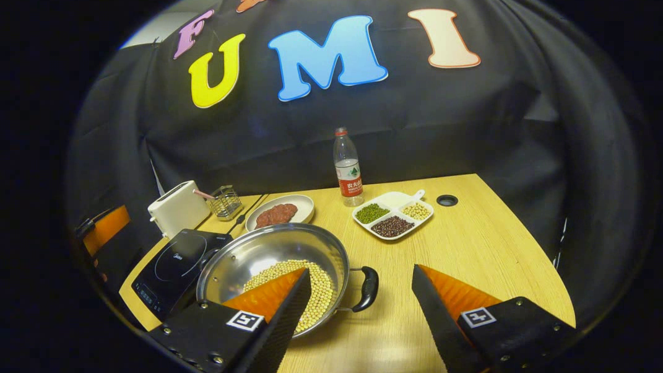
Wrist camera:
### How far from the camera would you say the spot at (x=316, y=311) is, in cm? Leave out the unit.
24.0

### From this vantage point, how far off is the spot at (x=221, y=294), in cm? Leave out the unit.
26.4

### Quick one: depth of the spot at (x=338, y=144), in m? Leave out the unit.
0.479

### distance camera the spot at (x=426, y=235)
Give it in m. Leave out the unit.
0.350

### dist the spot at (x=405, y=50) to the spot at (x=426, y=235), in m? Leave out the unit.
0.560

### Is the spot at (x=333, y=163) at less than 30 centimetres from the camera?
No.

